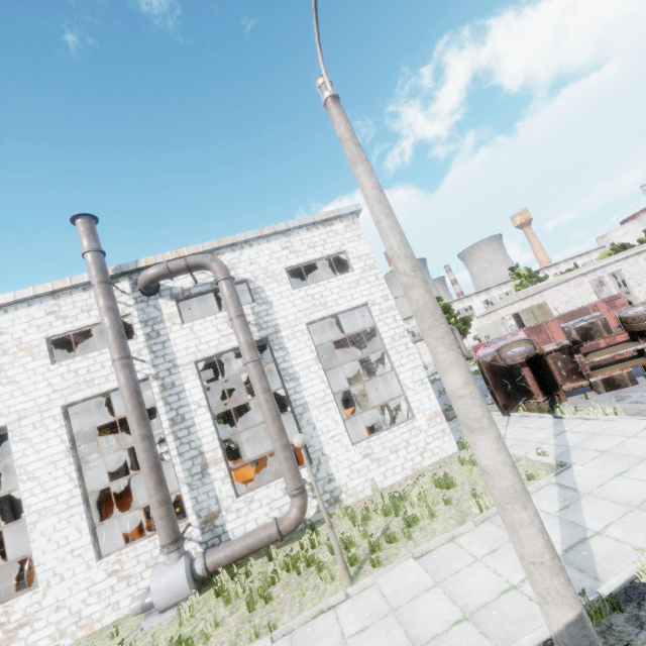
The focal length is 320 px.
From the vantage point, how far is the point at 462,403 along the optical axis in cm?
424

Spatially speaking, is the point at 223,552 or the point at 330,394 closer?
the point at 223,552

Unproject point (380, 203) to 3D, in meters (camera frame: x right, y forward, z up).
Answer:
(0.84, 4.77, 1.76)

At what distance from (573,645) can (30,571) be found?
56.8ft

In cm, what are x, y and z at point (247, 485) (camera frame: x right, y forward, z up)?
(-322, 1381, -693)

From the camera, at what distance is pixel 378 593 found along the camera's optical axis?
22.1 feet

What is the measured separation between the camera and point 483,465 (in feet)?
13.7

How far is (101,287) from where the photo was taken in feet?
36.2

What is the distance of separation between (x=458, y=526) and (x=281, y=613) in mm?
4599

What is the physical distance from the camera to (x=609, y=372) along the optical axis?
42.1ft

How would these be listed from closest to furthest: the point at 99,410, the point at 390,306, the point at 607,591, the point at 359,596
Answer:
1. the point at 607,591
2. the point at 359,596
3. the point at 390,306
4. the point at 99,410

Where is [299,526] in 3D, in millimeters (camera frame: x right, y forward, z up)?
(-835, 11367, -7158)

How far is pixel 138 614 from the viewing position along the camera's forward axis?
30.1 feet

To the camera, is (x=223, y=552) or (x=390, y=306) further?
(x=390, y=306)

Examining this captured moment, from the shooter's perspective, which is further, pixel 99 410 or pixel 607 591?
pixel 99 410

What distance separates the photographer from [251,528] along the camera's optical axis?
11117mm

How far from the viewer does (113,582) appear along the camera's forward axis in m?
10.1

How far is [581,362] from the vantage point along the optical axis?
13.0 meters

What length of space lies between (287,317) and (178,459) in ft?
21.1

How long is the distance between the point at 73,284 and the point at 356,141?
11.9m

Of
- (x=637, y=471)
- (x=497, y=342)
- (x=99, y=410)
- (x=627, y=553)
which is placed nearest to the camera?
(x=627, y=553)

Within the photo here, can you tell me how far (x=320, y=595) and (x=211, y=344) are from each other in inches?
333

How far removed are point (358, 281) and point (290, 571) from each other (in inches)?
407
